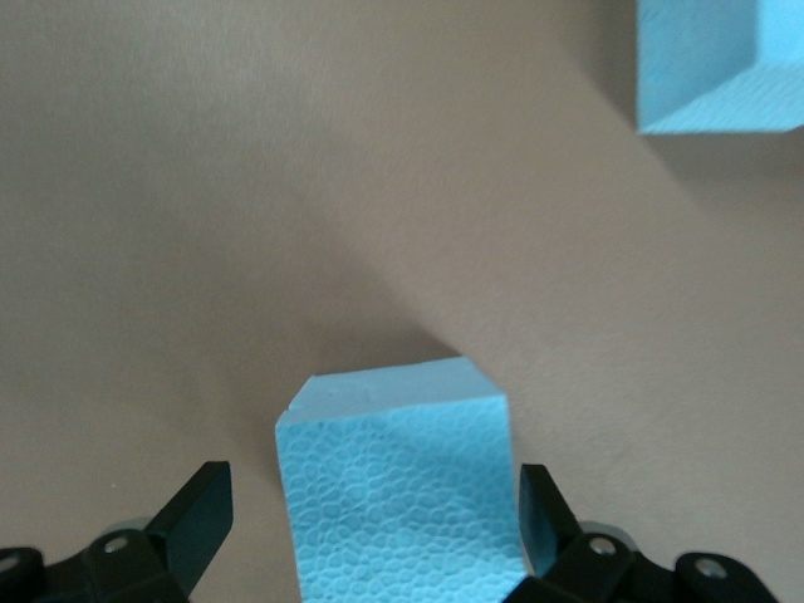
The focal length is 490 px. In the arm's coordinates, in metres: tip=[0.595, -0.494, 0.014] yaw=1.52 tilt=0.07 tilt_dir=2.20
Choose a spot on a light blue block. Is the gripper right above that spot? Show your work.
Light blue block: pixel (396, 491)
Where the gripper would land: (375, 491)
Gap right in the image ~ 0.006 m
Gap up in the image ~ 0.016 m
Image right, in the arm's axes = (cos(yaw), sin(yaw)) = (cos(1.52), sin(1.52)) = (0.051, 0.999)
Image up, in the arm's axes = (-sin(yaw), cos(yaw)) = (-0.999, 0.051)
Move = gap right * image right + gap up * image up = 0.006 * (0.051, 0.999) + 0.016 * (-0.999, 0.051) = (-0.016, 0.007) m
Goal = tip + move = (0.595, -0.494) + (-0.016, 0.007) = (0.579, -0.487) m
Length of the move = sqrt((-0.016)**2 + 0.007**2) = 0.017 m
Lined up (within 0.02 m)? 0.017 < 0.02, so yes
